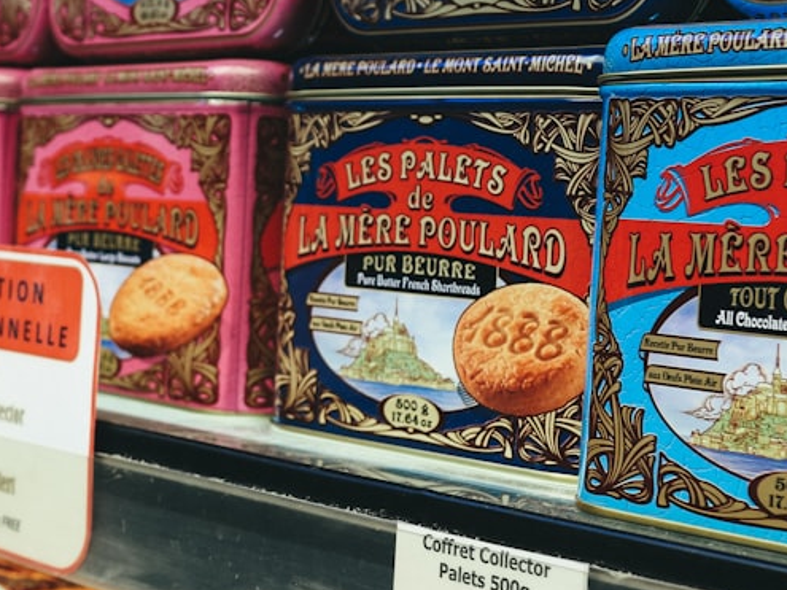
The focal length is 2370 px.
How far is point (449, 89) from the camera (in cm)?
100.1
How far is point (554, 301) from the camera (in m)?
0.967
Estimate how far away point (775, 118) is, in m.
0.867
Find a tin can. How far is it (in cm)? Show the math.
Position in the image: (441, 252)
Edge pixels: (438, 450), (445, 56)
Span in the image = √((445 - 438)² + (450 - 56)²) = 394 px
Real span ≈ 16.7 cm
Distance = focal length · real span / span in the image = 2370 · 16.7 / 394 = 100.5 cm
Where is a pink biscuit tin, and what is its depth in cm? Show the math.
Position in the image: (166, 218)
Edge pixels: (124, 67), (220, 407)
Span in the image = √((220 - 124)² + (407 - 67)²) = 353 px
Real span ≈ 16.7 cm
Distance = focal length · real span / span in the image = 2370 · 16.7 / 353 = 112.1 cm
